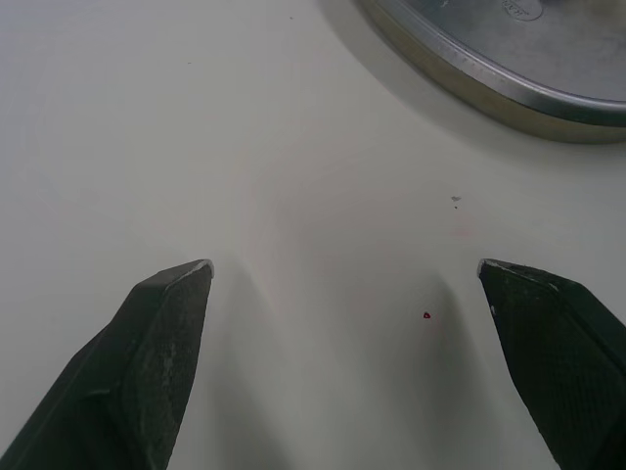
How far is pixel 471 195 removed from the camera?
125 mm

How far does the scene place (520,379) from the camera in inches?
3.24

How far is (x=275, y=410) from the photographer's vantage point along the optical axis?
10.5 centimetres

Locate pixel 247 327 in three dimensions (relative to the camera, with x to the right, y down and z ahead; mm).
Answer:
(-20, 27, 113)

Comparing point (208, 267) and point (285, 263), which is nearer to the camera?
point (208, 267)

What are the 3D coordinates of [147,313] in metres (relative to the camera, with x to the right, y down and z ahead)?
(-0.029, 0.014, 0.066)

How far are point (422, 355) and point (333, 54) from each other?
0.375ft

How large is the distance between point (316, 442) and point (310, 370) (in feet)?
0.059

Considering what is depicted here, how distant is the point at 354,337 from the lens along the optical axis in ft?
0.365

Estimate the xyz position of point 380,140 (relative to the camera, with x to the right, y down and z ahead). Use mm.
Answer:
(23, -33, 135)

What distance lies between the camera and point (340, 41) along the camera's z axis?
15.1 centimetres

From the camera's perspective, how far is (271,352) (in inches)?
4.35

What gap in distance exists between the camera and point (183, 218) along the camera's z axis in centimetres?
12.8

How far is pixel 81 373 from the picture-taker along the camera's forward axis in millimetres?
57

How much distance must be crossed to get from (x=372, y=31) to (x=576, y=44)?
0.076m

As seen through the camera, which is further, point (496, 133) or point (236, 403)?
point (496, 133)

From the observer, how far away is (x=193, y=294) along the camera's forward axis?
0.086 meters

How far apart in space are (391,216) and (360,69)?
0.203 ft

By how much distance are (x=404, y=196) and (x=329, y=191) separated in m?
0.025

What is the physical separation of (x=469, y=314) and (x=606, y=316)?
1.90 inches

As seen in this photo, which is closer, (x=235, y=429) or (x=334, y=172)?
(x=235, y=429)
